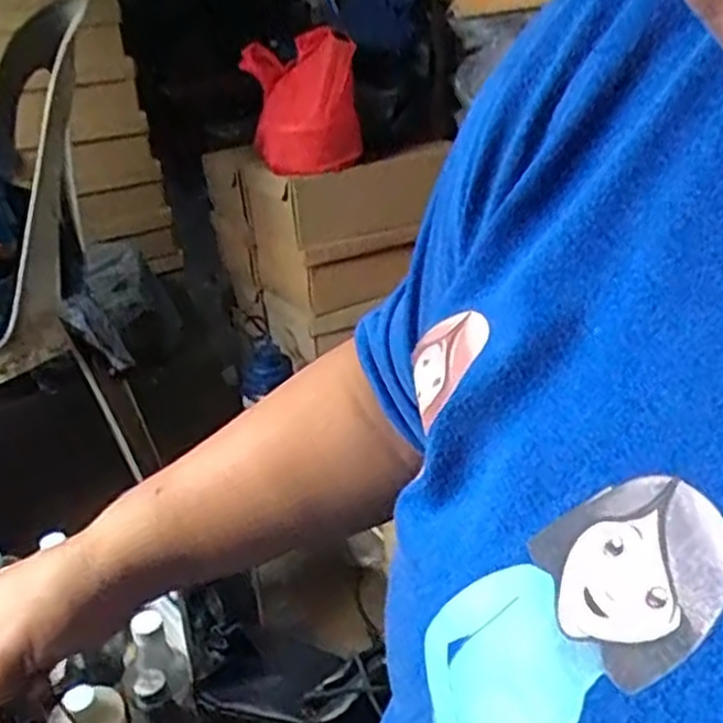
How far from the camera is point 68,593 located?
38.6cm

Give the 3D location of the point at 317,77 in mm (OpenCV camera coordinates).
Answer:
(-59, -386, 1046)

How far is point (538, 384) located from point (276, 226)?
3.187ft

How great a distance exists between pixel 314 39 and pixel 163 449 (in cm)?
93.2

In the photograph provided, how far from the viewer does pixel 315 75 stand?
1.045m

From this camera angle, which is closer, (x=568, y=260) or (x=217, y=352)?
(x=568, y=260)

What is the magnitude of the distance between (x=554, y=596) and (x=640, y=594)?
0.063ft

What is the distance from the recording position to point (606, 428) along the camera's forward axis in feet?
0.640

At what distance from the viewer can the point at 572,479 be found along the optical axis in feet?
0.641

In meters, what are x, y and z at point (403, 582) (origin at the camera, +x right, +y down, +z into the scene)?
(0.012, 0.064, 0.222)

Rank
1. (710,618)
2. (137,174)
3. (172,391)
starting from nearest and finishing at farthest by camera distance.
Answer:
1. (710,618)
2. (172,391)
3. (137,174)

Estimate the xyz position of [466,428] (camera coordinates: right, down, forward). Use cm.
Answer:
(3.0, 1.9, 22.0)

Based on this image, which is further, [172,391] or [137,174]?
[137,174]

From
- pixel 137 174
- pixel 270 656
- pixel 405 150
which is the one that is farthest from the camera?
pixel 137 174

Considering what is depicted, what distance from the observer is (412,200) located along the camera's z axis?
123.2 cm

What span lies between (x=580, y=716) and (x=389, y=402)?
237 mm

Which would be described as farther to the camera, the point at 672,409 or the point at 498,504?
the point at 498,504

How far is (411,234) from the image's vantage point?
124.2 centimetres

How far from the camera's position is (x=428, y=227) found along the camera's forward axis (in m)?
0.322

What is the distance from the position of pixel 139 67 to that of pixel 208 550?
1695mm

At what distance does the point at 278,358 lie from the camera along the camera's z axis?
3.536 ft

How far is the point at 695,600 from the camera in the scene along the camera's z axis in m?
0.164

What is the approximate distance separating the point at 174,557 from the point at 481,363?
0.826 feet
